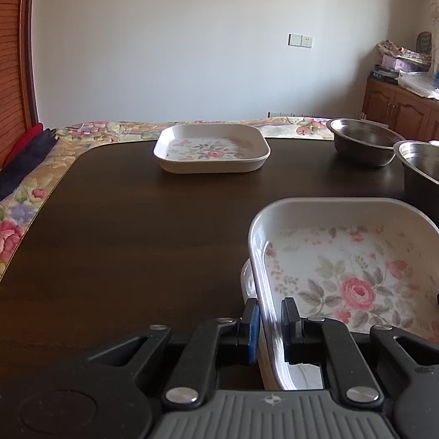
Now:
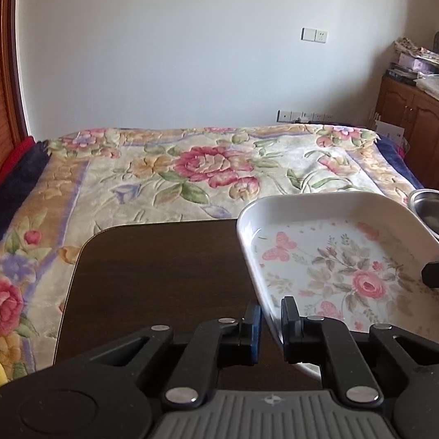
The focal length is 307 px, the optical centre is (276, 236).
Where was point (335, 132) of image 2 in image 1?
[315, 123]
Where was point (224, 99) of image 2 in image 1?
[217, 102]
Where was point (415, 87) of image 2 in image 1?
[397, 85]
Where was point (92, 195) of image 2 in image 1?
hidden
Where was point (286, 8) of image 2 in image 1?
[274, 16]
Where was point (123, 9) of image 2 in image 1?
[125, 19]
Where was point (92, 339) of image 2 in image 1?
[74, 191]
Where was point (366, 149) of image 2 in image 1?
hidden
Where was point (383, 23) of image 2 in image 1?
[366, 27]
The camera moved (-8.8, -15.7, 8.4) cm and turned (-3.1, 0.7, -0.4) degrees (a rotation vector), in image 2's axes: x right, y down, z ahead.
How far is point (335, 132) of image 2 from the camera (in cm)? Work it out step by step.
Same point in image 1: (315, 123)
Lens distortion: too large to triangulate
Estimated depth ≈ 129.8 cm
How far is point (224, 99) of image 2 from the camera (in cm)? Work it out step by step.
Same point in image 1: (217, 102)
Lens distortion: too large to triangulate
Estimated depth ≈ 182.9 cm
